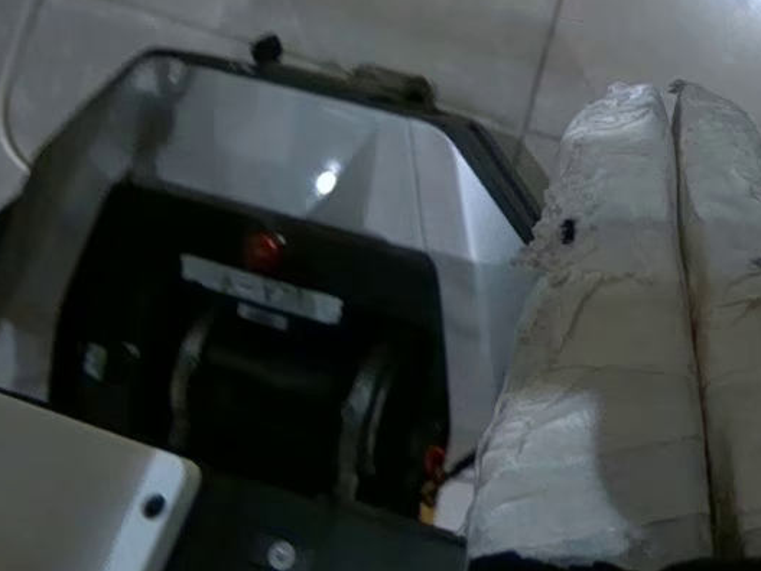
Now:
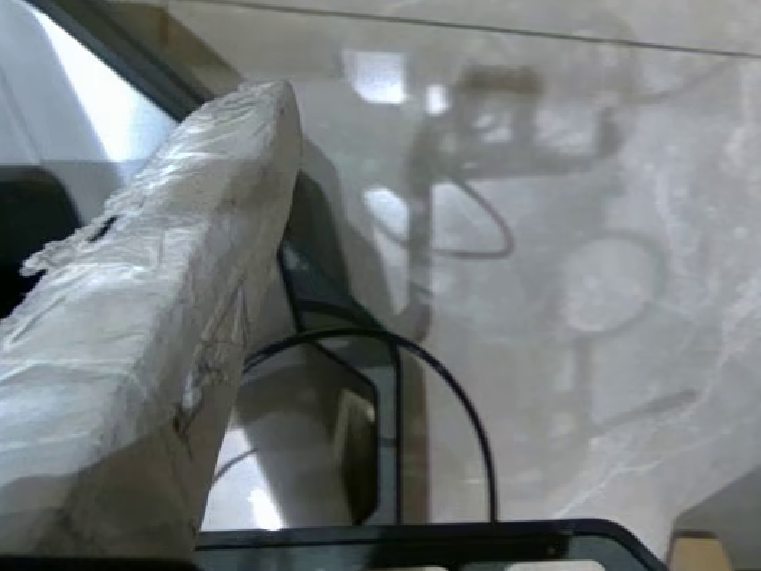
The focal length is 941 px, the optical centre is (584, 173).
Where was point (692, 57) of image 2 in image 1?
out of view
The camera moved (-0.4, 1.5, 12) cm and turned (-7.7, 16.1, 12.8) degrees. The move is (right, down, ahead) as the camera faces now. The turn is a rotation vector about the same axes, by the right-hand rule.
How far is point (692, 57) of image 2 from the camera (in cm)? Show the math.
In image 1: out of view, so can't triangulate
Depth by eye ≈ 71.6 cm
